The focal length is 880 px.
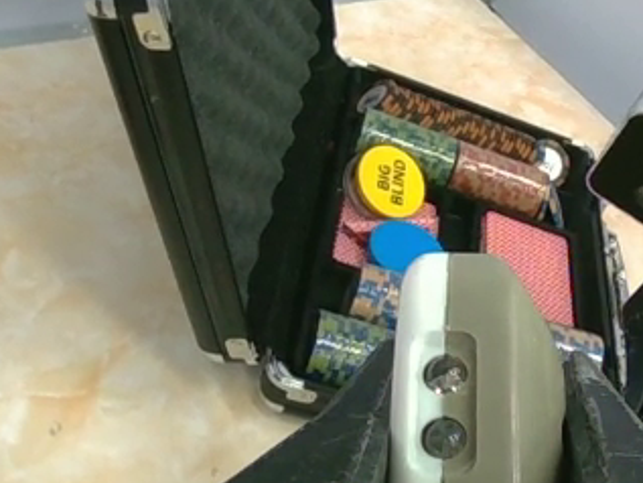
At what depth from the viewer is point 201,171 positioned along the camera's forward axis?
0.359 metres

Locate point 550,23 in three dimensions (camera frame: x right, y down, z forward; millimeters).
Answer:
(237, -226, 885)

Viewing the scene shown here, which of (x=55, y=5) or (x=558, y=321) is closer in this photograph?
(x=558, y=321)

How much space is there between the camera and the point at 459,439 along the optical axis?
0.100 metres

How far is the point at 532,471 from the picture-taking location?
0.322 feet

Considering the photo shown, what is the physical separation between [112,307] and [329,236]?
12.8cm

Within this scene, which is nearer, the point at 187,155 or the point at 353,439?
the point at 353,439

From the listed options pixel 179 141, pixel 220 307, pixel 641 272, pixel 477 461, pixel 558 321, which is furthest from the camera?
pixel 641 272

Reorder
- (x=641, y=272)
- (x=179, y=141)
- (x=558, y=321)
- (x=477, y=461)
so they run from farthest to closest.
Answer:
(x=641, y=272), (x=558, y=321), (x=179, y=141), (x=477, y=461)

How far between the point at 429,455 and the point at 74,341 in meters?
0.398

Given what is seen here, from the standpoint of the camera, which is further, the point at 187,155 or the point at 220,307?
the point at 220,307

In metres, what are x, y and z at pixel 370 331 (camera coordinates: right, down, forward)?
(0.027, 0.048, 0.473)

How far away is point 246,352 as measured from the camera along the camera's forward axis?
434 mm

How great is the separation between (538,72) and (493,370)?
0.746 meters

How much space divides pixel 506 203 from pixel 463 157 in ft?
0.148

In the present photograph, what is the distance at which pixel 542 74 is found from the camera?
0.806 meters

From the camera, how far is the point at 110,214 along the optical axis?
1.766ft

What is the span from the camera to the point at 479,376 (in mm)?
103

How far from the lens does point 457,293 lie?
10.8 centimetres

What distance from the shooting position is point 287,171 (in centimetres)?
54.0

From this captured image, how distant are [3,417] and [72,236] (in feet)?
0.390

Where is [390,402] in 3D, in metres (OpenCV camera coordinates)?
(0.009, 0.021, 0.113)

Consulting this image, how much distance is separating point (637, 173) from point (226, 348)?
0.229 metres
